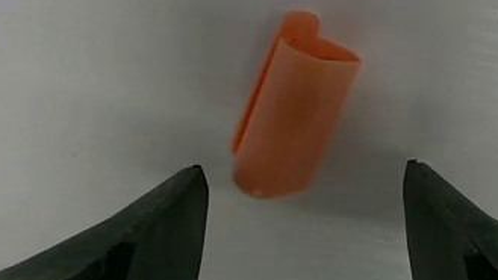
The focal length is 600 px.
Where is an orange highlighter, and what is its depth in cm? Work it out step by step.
Position in the image: (308, 74)
Endpoints: (257, 198), (322, 39)
Span in pixels = √((322 − 257)² + (198 − 39)²) = 172 px
Actual span ≈ 4.4 cm
Distance = focal length × actual span / span in pixels = 600 × 4.4 / 172 = 15.3 cm
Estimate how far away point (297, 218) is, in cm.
16.9
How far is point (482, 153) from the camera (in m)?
0.154
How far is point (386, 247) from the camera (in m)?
0.166
